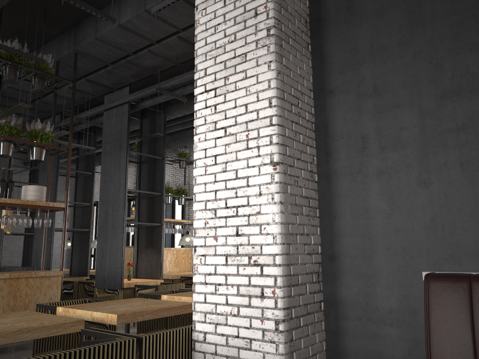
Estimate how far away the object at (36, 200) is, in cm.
619.9
